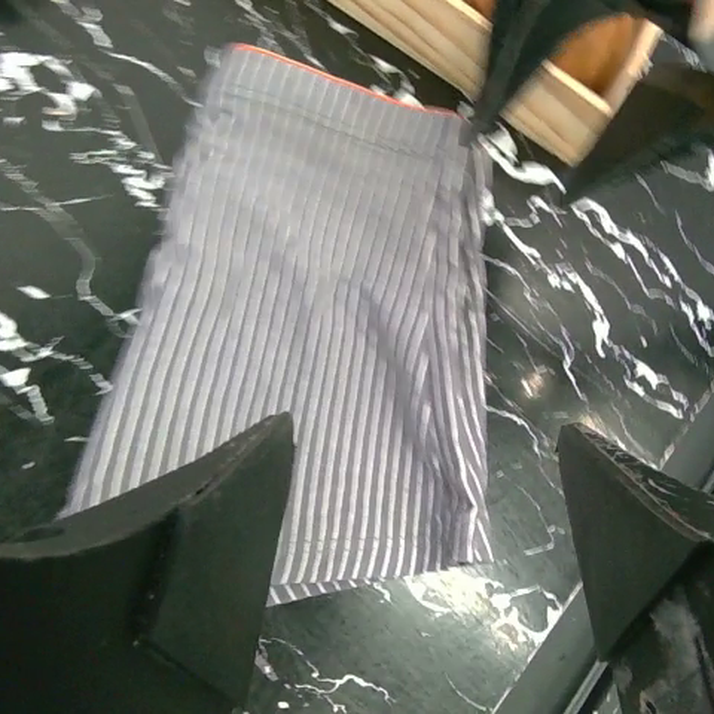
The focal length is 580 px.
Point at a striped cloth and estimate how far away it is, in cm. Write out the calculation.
Pixel: (313, 289)
Endpoints: (143, 285), (483, 398)
Size in pixels = √((483 - 143)² + (398 - 285)²) = 358 px
Physical size ≈ 16.6 cm
Depth = focal length × physical size / size in pixels = 580 × 16.6 / 358 = 26.9 cm
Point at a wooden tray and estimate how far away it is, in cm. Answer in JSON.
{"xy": [442, 33], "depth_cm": 32.7}
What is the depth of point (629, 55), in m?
0.345
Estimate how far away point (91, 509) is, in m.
0.088
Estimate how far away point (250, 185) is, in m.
0.279
